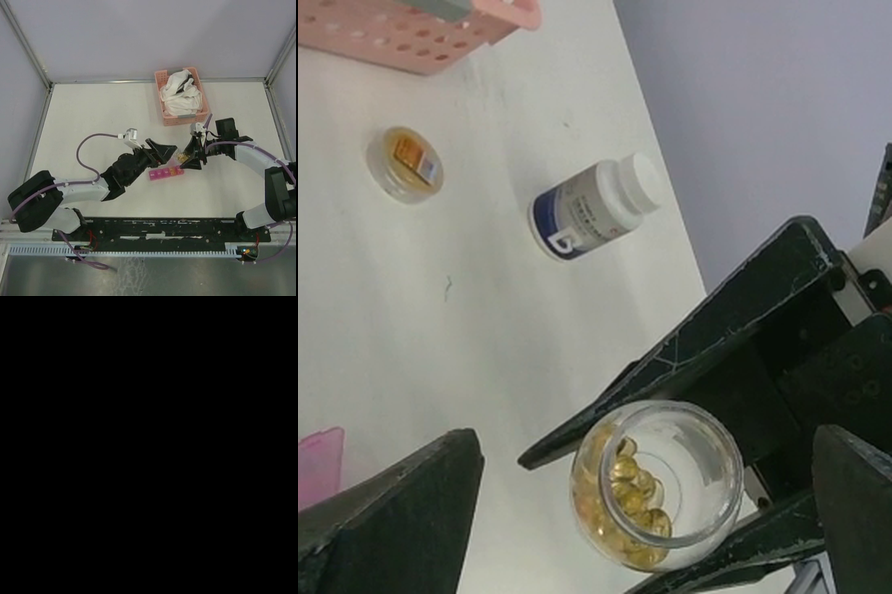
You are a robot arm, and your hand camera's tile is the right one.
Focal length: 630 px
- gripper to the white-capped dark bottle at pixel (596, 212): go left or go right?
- Left.
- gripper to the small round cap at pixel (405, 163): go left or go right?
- Left.
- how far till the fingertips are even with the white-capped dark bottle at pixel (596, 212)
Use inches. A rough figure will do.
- About 10 inches.
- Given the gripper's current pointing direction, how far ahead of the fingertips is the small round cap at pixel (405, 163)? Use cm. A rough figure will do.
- About 21 centimetres.
